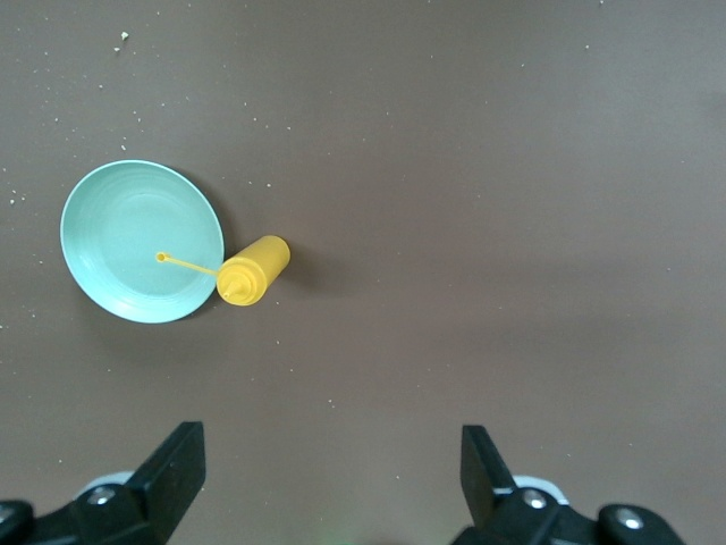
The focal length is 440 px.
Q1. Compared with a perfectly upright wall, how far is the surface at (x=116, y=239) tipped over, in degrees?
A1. 88°.

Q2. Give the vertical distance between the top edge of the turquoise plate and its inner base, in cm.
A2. 2.0 cm.

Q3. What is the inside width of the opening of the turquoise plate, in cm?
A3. 18.6 cm.

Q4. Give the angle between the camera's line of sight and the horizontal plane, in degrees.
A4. 77°.

